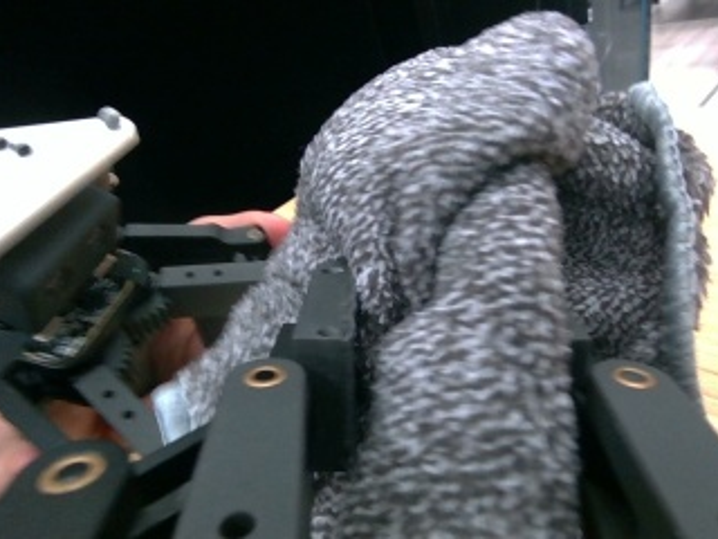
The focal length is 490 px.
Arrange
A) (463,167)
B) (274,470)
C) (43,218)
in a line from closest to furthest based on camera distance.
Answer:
(274,470), (463,167), (43,218)

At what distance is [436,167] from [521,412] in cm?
4.2

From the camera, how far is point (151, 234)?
18.5 centimetres

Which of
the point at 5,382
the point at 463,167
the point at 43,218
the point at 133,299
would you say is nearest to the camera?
the point at 463,167

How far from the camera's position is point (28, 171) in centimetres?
12.5

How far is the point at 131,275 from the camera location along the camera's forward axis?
6.65 inches

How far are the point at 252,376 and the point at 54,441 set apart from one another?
0.358 ft

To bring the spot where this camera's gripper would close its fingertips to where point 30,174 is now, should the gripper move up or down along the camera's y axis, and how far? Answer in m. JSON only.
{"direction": "up", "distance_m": 0.030}

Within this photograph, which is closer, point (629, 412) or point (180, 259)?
point (629, 412)

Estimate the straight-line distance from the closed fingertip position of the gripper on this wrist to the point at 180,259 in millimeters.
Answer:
114

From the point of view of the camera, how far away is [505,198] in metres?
0.08

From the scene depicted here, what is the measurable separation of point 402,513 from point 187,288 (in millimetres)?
135

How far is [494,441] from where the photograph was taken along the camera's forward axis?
0.06m

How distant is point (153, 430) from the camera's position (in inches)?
5.78

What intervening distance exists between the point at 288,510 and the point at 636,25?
201.7 centimetres

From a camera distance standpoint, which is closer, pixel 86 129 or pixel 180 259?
pixel 86 129

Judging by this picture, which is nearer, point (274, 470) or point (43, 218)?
point (274, 470)

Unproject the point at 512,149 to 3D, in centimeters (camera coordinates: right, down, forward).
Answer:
(2.6, -2.1, 8.2)

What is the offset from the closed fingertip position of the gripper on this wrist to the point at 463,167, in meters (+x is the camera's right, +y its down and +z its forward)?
(0.004, -0.024, -0.030)

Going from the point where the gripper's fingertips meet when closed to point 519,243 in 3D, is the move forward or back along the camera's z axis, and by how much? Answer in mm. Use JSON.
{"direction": "back", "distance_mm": 37}

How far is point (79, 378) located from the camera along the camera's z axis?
15.1 cm

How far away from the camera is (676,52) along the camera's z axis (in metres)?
2.26

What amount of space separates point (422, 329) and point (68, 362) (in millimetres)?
124

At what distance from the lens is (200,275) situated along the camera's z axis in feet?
0.59

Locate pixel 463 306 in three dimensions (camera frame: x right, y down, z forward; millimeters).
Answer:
(16, 5, 72)

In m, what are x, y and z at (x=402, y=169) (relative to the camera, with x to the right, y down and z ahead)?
(0.008, -0.017, 0.085)
